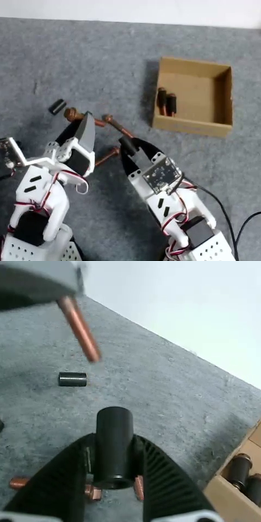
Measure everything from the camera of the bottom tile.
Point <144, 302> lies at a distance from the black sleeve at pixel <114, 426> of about 43.3 centimeters.
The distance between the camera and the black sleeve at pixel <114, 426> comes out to 12.8 centimeters.
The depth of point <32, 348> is 36.6 centimeters.
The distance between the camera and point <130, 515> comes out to 20.7 centimeters.
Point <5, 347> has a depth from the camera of 35.0 centimeters.
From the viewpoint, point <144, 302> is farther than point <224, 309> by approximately 8.1 centimeters.
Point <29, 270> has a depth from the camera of 8.8 centimeters.
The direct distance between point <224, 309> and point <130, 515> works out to 36.5 centimeters.
